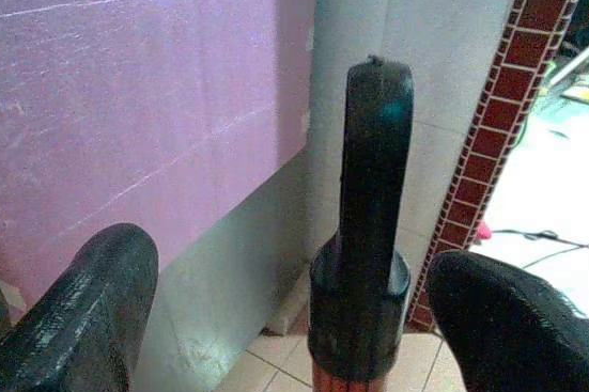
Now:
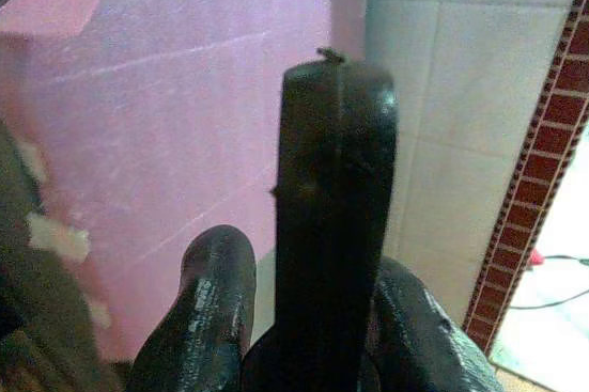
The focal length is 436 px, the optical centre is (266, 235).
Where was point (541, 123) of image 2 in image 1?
[490, 97]
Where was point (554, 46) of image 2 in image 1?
[505, 18]
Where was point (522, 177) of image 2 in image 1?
[470, 153]
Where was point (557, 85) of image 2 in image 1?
[507, 59]
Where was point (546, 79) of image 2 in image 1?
[497, 52]
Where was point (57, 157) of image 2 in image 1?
out of view
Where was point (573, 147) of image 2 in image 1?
[520, 123]
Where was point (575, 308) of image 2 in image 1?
hidden
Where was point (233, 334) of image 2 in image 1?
on the gripper
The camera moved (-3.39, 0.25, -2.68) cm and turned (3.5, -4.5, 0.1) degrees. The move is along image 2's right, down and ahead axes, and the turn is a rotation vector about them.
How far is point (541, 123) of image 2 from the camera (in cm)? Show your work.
Same point in image 1: (490, 97)
Lens distortion: small
Corrected for the turn = (490, 97) rotated by (-3.5, 4.5, -0.1) degrees = (530, 120)
Parallax in x = 530 − 541 = -11 px
Pixels from centre = 530 − 266 = 264 px
Depth = (focal length × move right − pixels from centre × move ahead) ÷ parallax = (436 × (-3.39) − 264 × (-2.68)) ÷ (-11) = (-1478.04 − (-707.52)) ÷ (-11) = -770.52 ÷ (-11) = 70.0 cm
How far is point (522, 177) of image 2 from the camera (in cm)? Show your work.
Same point in image 1: (470, 153)
Lens distortion: small
Corrected for the turn = (470, 153) rotated by (-3.5, 4.5, -0.1) degrees = (511, 177)
Parallax in x = 511 − 522 = -11 px
Pixels from centre = 511 − 266 = 245 px
Depth = (focal length × move right − pixels from centre × move ahead) ÷ parallax = (436 × (-3.39) − 245 × (-2.68)) ÷ (-11) = (-1478.04 − (-656.6)) ÷ (-11) = -821.44 ÷ (-11) = 74.7 cm
